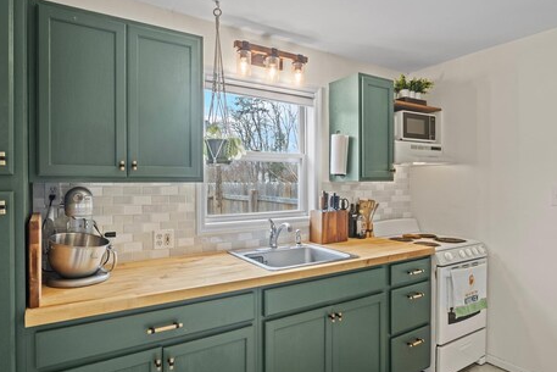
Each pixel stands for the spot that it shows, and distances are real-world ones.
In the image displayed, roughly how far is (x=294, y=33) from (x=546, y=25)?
5.69 ft

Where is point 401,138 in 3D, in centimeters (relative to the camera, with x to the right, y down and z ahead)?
(103, -41, 312)

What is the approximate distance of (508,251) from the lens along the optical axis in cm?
293

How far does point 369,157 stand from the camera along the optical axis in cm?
290

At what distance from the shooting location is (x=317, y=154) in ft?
9.80

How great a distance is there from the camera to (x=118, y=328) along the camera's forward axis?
1472 millimetres

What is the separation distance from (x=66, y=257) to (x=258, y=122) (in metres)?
1.67

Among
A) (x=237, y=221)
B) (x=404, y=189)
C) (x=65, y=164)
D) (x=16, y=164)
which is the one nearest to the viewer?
(x=16, y=164)

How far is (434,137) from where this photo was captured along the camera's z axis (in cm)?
332

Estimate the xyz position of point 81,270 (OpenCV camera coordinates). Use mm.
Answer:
(-895, 378, 1606)

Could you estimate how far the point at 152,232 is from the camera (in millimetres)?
2167

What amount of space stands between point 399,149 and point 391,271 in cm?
111

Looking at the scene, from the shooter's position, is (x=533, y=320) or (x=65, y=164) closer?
(x=65, y=164)

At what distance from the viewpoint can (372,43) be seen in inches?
112

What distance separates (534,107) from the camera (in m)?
2.75

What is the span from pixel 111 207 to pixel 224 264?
723 millimetres

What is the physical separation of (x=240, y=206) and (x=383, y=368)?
4.72 ft

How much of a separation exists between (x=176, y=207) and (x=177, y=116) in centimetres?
63

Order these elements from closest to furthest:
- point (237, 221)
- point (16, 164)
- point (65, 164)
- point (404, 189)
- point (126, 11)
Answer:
1. point (16, 164)
2. point (65, 164)
3. point (126, 11)
4. point (237, 221)
5. point (404, 189)

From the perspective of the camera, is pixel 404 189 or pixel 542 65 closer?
pixel 542 65

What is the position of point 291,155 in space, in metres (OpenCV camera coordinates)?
(0.10, -0.25, 2.93)

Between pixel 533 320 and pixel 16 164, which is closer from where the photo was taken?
pixel 16 164

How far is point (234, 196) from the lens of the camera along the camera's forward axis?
8.72 ft
